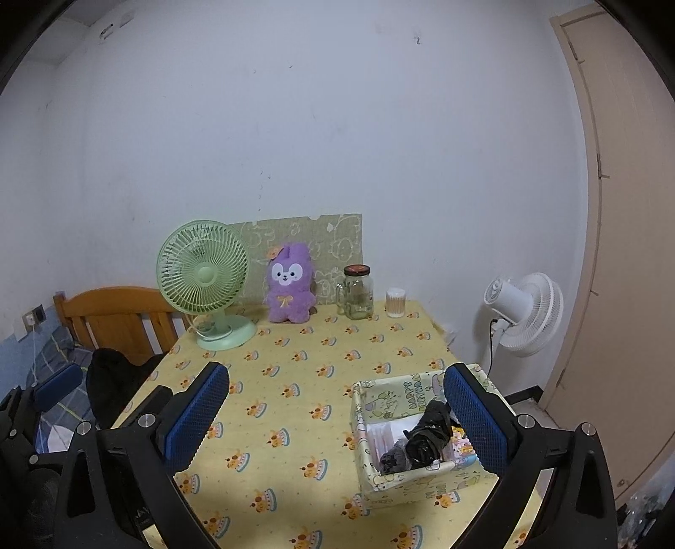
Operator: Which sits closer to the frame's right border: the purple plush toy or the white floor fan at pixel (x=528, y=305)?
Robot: the white floor fan
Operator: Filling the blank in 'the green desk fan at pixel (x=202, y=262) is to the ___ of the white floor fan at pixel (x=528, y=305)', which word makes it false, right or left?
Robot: right
